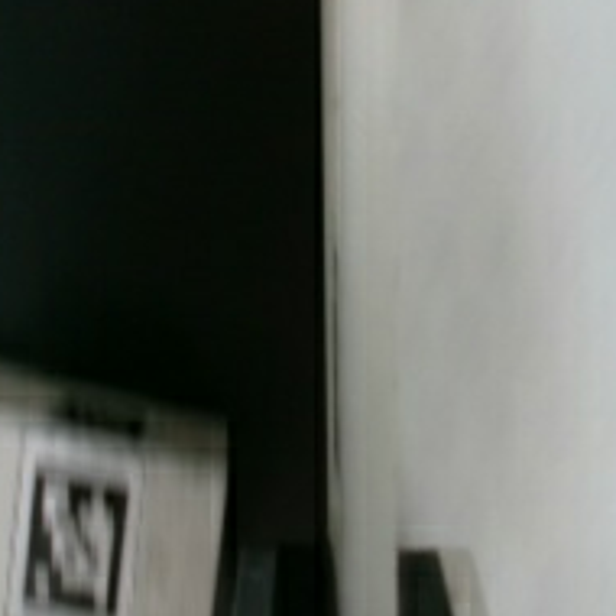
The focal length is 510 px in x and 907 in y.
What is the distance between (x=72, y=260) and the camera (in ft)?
0.458

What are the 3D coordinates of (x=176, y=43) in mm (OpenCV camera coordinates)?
(-36, -40, 141)

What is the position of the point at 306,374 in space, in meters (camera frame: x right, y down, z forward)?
(0.000, 0.011, 0.150)

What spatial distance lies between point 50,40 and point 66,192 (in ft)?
0.074

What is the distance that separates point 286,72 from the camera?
14.5cm

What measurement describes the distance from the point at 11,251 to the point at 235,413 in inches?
2.50

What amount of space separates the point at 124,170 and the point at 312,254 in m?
0.053

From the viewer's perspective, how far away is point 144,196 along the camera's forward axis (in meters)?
0.141

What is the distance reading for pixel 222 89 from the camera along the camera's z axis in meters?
0.143

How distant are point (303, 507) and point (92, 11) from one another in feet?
0.316

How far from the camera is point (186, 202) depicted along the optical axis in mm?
143

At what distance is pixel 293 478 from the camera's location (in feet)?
0.496

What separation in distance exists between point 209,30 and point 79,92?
0.116 ft

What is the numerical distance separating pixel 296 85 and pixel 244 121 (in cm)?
1.6

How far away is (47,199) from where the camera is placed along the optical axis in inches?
5.43

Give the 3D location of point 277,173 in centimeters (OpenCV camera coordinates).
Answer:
(-0.9, -2.2, 14.6)

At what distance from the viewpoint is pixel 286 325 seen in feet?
0.487

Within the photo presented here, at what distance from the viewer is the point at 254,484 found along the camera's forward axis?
0.490 feet
